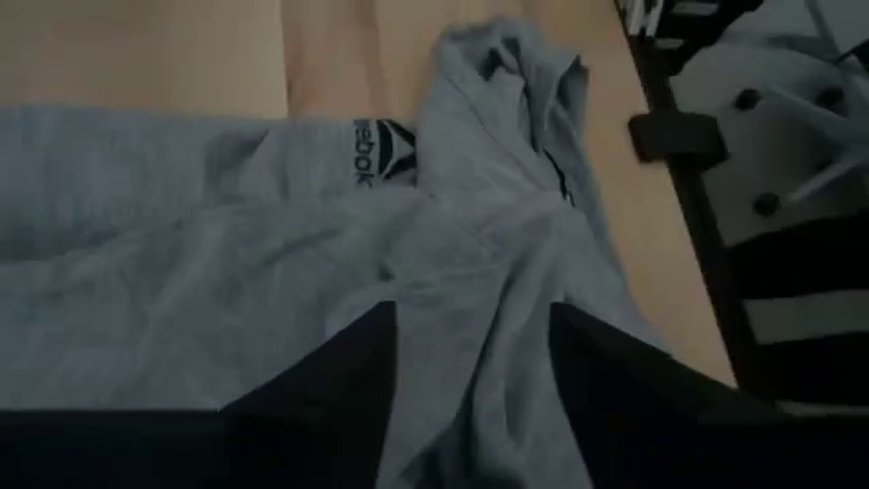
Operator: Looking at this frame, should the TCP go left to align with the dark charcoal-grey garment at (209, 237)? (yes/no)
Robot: Yes.
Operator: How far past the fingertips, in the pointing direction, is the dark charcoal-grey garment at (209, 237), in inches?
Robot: Approximately 2.2 in.
